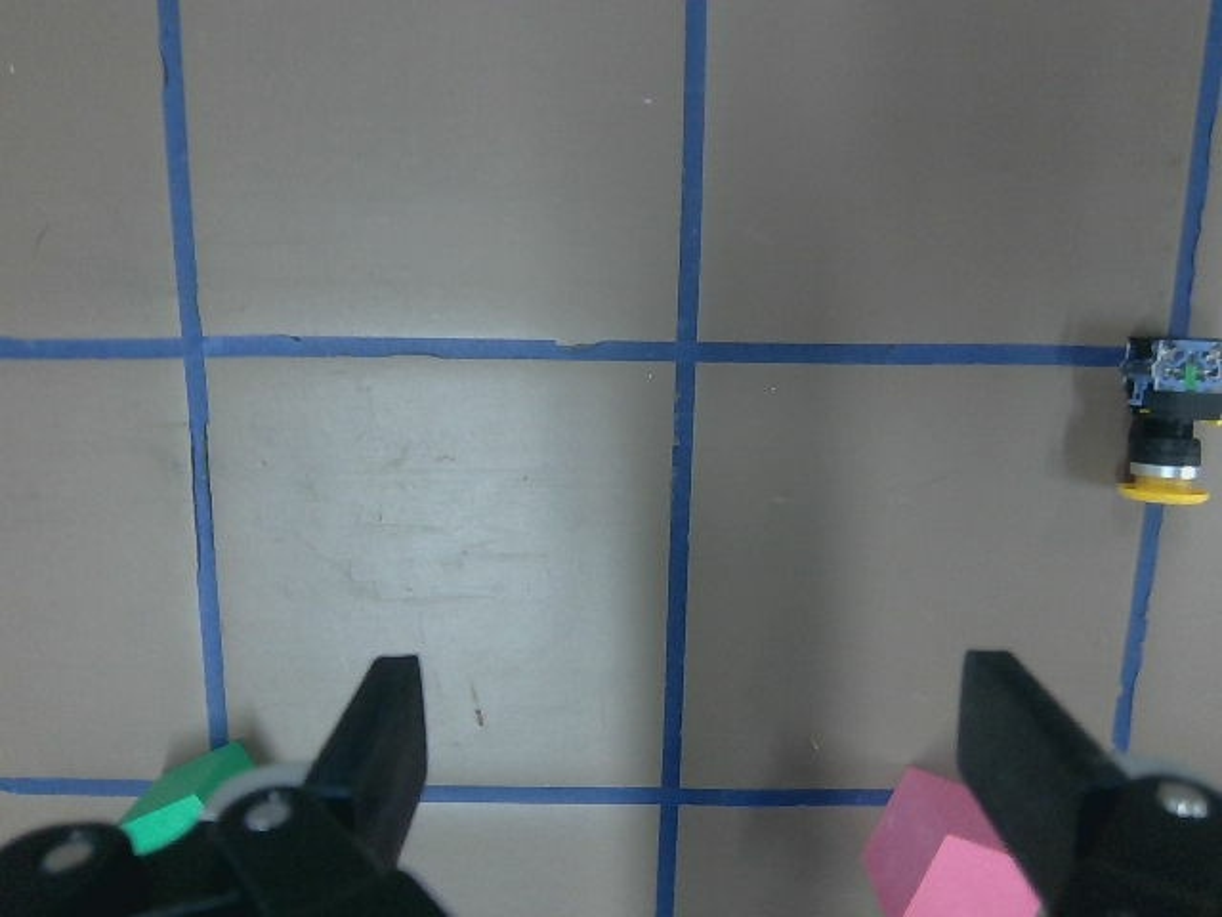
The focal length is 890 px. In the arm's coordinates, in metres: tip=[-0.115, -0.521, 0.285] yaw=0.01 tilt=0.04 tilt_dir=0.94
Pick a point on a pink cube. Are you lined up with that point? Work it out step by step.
Pink cube: pixel (940, 860)
Going straight down, the gripper lands at: (647, 435)
Offset right in the image ≈ 0.135 m
Offset up in the image ≈ -0.197 m
Image right, in the arm's axes = (cos(yaw), sin(yaw)) = (cos(0.01), sin(0.01)) = (1.000, 0.010)
Image up, in the arm's axes = (-sin(yaw), cos(yaw)) = (-0.010, 1.000)
Move = offset right · image right + offset up · image up = 0.135 · (1.000, 0.010) + (-0.197) · (-0.010, 1.000) = (0.137, -0.196) m
Goal = tip + move = (-0.115, -0.521) + (0.137, -0.196) = (0.022, -0.717) m
Distance to move = √(0.137² + (-0.196)²) = 0.239 m
Lined up (within 0.02 m)? 0.239 ≥ 0.02, so no
